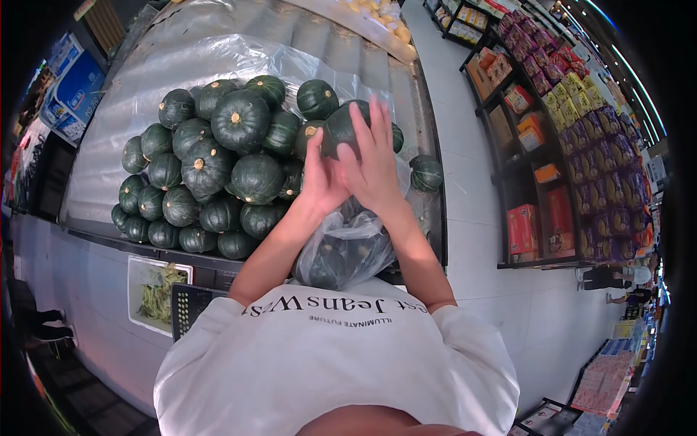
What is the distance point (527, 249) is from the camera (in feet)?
3.978

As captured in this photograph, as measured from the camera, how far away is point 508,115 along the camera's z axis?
4.302 ft

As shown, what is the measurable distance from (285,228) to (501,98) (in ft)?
7.422

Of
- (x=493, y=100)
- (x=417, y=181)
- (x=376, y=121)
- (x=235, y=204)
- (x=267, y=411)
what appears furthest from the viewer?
(x=493, y=100)

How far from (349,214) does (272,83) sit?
298mm

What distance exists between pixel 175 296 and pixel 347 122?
1.057 m

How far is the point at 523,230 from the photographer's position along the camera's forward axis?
1.237 meters

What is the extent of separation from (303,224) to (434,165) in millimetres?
347

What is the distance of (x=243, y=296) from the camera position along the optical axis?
13.02 inches

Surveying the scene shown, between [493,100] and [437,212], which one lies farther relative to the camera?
[493,100]

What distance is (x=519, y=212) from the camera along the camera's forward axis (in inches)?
50.46

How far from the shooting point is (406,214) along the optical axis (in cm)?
30.2

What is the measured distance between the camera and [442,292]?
0.329 m

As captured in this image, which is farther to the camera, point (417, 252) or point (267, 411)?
point (417, 252)

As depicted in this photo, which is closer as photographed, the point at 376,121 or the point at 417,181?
the point at 376,121

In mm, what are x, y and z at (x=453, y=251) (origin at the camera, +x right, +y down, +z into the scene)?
(920, 169, 1590)

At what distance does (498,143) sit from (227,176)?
213.6cm

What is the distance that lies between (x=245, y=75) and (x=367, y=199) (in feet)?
1.291

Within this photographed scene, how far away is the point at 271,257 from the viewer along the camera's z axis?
33.3cm

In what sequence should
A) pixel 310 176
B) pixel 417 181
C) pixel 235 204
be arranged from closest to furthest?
pixel 310 176 → pixel 235 204 → pixel 417 181

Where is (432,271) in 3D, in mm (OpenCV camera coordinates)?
(149, 65, 323)

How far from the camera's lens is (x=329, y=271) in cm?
32.8

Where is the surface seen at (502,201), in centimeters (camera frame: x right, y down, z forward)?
(140.7, -24.2, 151.2)
